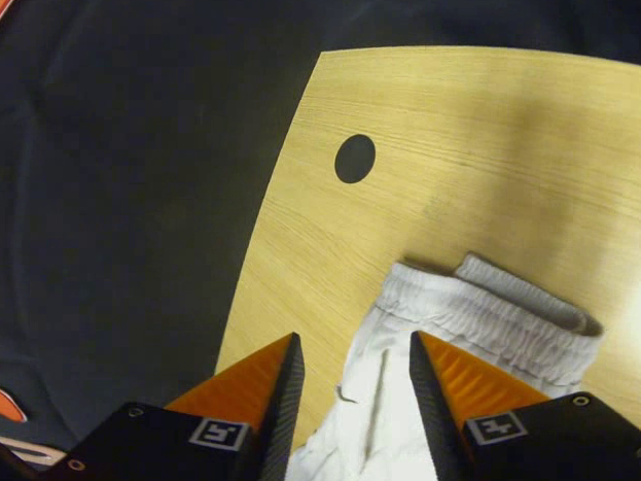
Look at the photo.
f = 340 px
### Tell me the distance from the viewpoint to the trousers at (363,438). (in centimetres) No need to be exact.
24 centimetres

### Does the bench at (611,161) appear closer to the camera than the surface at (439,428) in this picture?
no

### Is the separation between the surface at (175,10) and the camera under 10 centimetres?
no

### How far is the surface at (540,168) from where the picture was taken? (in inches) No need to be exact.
7 inches

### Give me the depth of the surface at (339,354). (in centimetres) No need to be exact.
30 centimetres

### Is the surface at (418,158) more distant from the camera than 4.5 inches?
yes

